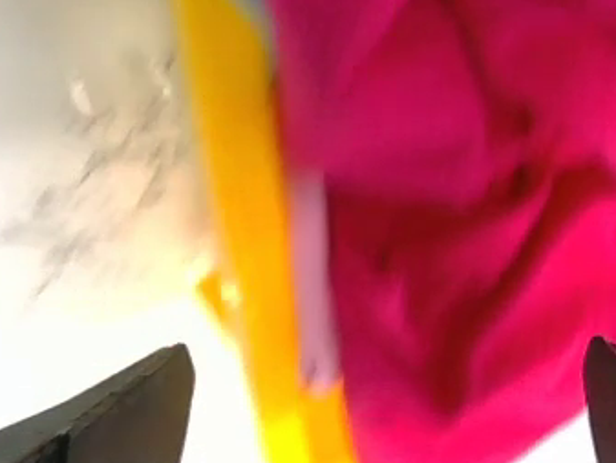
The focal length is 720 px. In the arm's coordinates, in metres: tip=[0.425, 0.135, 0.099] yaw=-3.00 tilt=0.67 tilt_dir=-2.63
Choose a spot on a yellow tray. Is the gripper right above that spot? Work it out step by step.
Yellow tray: at (225, 55)
Going straight down, the gripper lands at: (353, 333)
Offset right in the picture ≈ -0.016 m
Offset up in the picture ≈ 0.063 m
Picture right, in the arm's axes = (cos(yaw), sin(yaw)) = (cos(-3.00), sin(-3.00)) = (-0.990, -0.141)
Picture up, in the arm's axes = (-sin(yaw), cos(yaw)) = (0.141, -0.990)
Move = offset right × picture right + offset up × picture up = -0.016 × (-0.990, -0.141) + 0.063 × (0.141, -0.990) = (0.025, -0.060) m
New position = tip + move = (0.425, 0.135) + (0.025, -0.060) = (0.450, 0.075) m
Distance to move = √(0.025² + (-0.060)²) = 0.065 m
Lined up (within 0.02 m)? 0.065 ≥ 0.02, so no
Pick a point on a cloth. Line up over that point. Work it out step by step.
Cloth: at (578, 61)
Going straight down, the gripper lands at: (353, 333)
Offset right in the picture ≈ 0.049 m
Offset up in the picture ≈ 0.053 m
Picture right, in the arm's axes = (cos(yaw), sin(yaw)) = (cos(-3.00), sin(-3.00)) = (-0.990, -0.141)
Picture up, in the arm's axes = (-sin(yaw), cos(yaw)) = (0.141, -0.990)
Move = offset right × picture right + offset up × picture up = 0.049 × (-0.990, -0.141) + 0.053 × (0.141, -0.990) = (-0.041, -0.059) m
New position = tip + move = (0.425, 0.135) + (-0.041, -0.059) = (0.384, 0.076) m
Distance to move = √((-0.041)² + (-0.059)²) = 0.072 m
Already lined up (within 0.02 m)? 0.072 ≥ 0.02, so no
